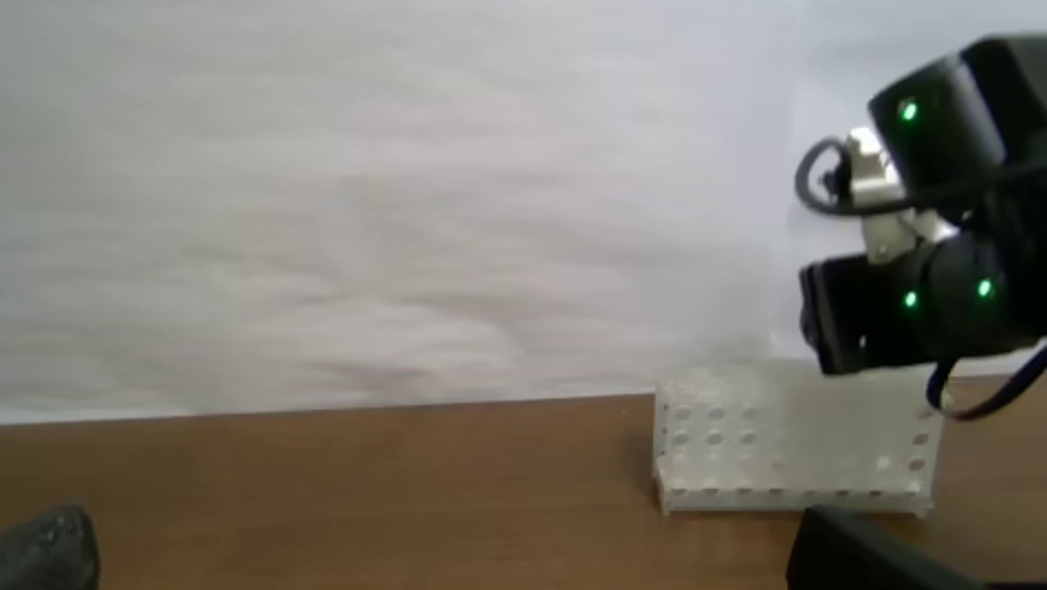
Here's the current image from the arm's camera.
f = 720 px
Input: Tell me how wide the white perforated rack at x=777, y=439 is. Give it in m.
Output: 0.103 metres.
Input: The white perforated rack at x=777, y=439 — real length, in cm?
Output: 18.6 centimetres.
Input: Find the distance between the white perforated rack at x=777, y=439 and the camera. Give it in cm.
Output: 48.8 centimetres.
